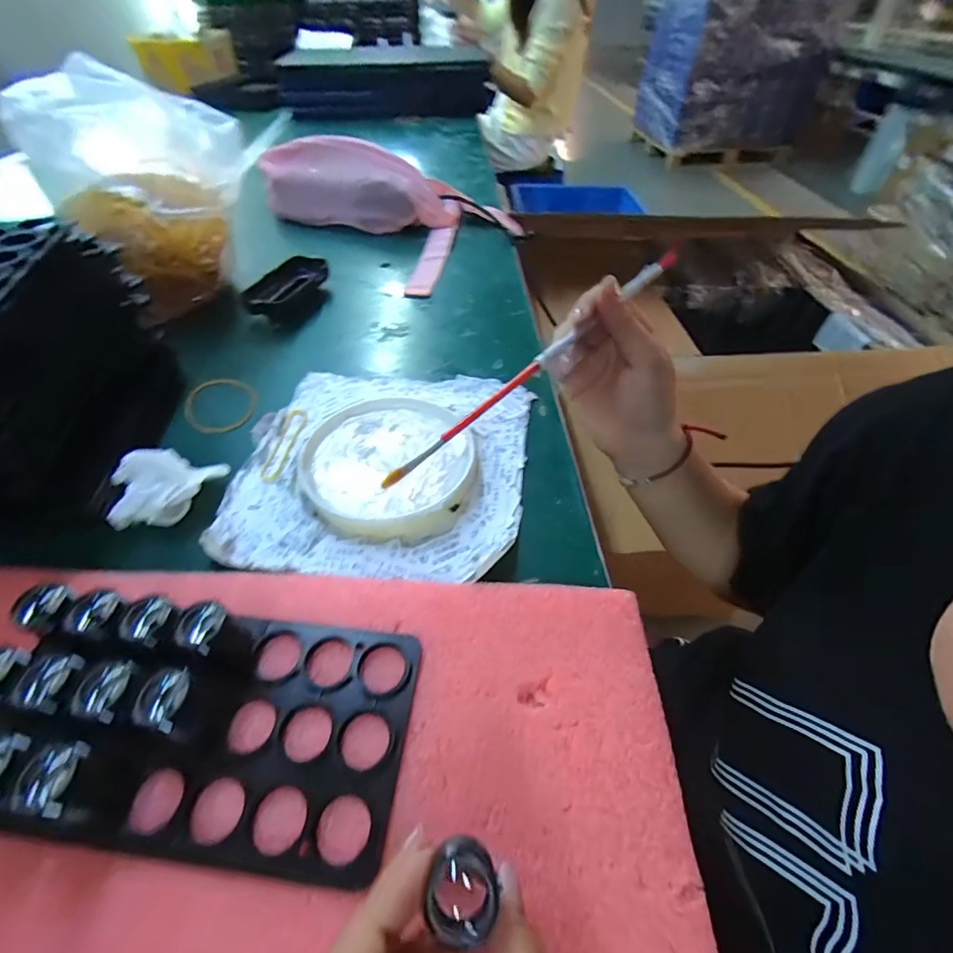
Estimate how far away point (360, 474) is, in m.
0.320
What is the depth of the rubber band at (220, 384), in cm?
38.7
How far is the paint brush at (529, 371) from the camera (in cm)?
27.5
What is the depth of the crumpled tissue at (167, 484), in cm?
30.1
